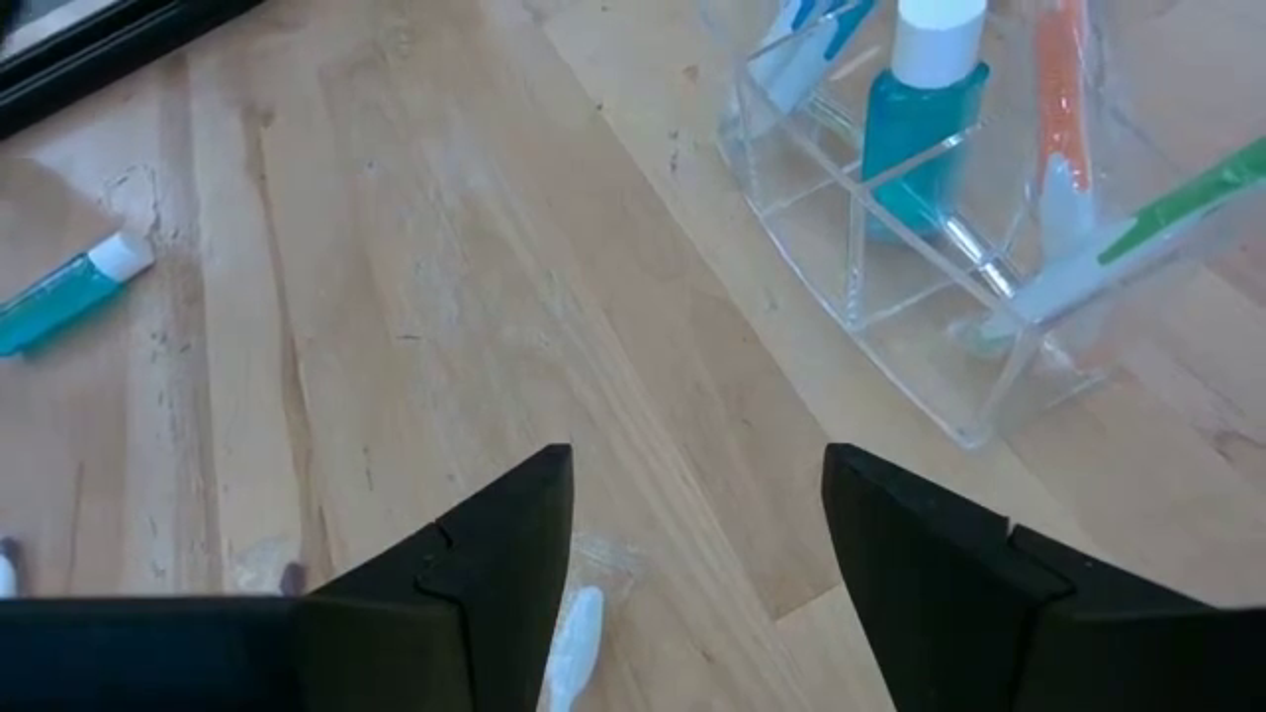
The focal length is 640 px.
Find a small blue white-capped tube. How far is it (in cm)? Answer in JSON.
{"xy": [82, 285], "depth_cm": 35.1}
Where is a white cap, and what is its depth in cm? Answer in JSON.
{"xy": [924, 40], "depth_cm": 17.8}
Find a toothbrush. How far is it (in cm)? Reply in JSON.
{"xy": [578, 641], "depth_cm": 19.9}
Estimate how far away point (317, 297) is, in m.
0.320
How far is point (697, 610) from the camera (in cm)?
20.7
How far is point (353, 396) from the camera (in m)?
0.284
